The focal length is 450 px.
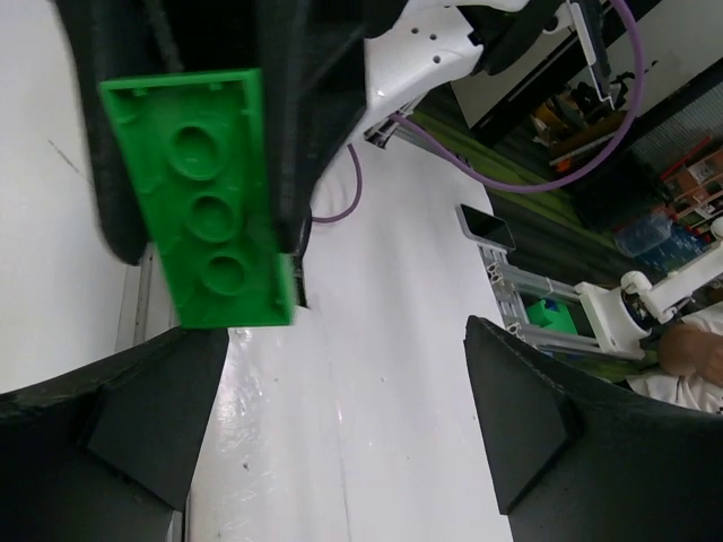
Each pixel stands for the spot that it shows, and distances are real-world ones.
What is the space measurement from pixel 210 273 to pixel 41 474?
54 millimetres

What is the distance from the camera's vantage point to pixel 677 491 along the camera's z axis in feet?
0.177

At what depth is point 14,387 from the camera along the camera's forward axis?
0.318 metres

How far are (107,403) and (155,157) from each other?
0.052 meters

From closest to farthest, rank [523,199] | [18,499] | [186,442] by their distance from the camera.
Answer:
[18,499] → [186,442] → [523,199]

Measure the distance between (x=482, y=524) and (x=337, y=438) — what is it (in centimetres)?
21.3

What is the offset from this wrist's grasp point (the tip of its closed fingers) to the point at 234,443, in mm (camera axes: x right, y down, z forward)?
(-105, 130, 235)

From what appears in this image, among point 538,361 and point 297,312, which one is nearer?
point 538,361

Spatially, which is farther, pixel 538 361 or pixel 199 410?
pixel 199 410

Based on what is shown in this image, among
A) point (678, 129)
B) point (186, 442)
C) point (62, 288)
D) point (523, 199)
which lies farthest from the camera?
point (678, 129)

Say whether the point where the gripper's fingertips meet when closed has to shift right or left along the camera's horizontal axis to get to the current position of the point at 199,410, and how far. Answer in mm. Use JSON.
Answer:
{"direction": "left", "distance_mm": 41}

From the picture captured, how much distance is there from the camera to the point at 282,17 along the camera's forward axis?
9.4 centimetres

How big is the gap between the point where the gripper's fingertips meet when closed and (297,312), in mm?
353

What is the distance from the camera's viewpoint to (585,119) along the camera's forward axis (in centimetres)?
431.3

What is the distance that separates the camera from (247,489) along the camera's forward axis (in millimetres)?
372

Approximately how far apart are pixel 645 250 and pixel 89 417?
5009 millimetres

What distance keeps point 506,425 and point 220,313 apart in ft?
0.253

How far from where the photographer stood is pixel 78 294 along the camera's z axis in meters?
0.375

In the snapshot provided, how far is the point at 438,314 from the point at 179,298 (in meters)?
0.569

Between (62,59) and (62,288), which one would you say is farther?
(62,59)

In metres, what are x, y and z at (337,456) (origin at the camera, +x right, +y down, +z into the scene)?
(-0.024, 0.182, 0.443)

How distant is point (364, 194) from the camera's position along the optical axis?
691mm

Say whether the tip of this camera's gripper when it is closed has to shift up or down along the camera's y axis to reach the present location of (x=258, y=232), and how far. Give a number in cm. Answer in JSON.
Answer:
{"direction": "up", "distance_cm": 2.7}

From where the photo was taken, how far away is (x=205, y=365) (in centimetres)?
13.1

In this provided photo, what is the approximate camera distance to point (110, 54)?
0.312ft

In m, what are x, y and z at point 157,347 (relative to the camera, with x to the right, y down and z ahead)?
(-0.050, 0.018, 0.108)

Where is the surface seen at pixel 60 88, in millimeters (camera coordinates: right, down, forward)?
(-318, -197, 464)
